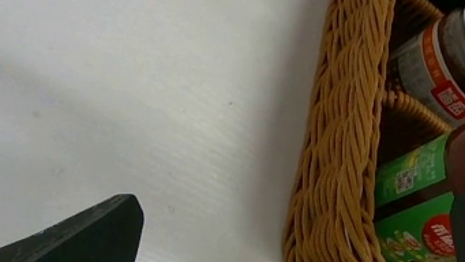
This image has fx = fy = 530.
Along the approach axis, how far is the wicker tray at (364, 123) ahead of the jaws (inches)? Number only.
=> 3.1
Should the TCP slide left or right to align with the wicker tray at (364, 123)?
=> right
